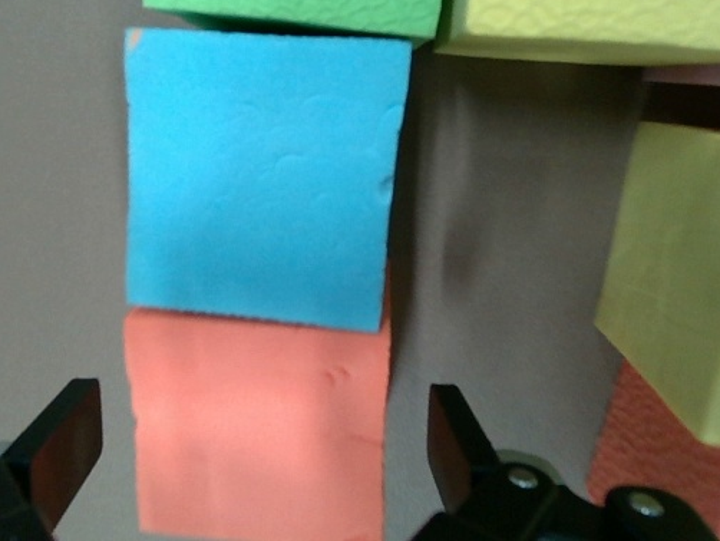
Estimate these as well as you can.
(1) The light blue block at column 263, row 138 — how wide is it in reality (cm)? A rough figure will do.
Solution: About 6 centimetres across.
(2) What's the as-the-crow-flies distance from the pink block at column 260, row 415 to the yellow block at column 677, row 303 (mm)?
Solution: Roughly 100 millimetres in a straight line.
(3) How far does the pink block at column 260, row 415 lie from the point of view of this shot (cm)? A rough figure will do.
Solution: 13 centimetres, roughly.
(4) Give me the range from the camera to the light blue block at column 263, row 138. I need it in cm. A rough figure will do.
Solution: Estimated at 12 centimetres.
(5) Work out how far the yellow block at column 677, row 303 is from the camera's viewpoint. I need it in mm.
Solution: The camera is 129 millimetres from the yellow block at column 677, row 303.
